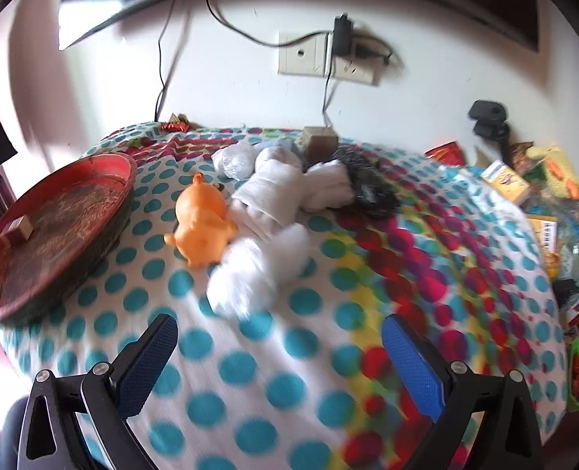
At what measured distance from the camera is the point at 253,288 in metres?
0.148

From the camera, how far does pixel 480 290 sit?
0.184 metres

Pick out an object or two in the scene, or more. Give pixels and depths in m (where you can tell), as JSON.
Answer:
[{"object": "wall socket", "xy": [304, 55], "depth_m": 0.345}, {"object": "round red tray", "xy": [121, 163], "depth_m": 0.297}, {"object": "clear plastic bag", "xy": [235, 157]}, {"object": "small red box", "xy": [17, 227]}, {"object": "orange toy animal", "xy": [201, 225], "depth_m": 0.168}]

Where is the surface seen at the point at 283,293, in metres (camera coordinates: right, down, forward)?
(-0.005, 0.045, 0.182)

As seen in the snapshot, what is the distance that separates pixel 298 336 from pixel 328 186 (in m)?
0.146

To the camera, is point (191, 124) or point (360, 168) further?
point (191, 124)

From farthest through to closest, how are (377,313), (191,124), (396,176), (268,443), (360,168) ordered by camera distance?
(191,124), (396,176), (360,168), (377,313), (268,443)

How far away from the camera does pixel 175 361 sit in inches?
5.26

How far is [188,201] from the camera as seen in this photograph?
0.190 m

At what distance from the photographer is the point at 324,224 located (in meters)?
0.246

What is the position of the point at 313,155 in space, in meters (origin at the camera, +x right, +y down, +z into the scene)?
(0.036, -0.114, 0.338)

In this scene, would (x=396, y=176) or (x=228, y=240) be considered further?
(x=396, y=176)

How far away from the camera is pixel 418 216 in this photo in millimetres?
264

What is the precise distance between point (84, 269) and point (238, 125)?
1.350ft

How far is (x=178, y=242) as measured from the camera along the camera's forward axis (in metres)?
0.171

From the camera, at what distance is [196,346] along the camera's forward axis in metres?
0.144

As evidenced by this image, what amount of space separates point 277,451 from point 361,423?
0.053 meters

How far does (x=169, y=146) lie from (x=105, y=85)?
0.361m
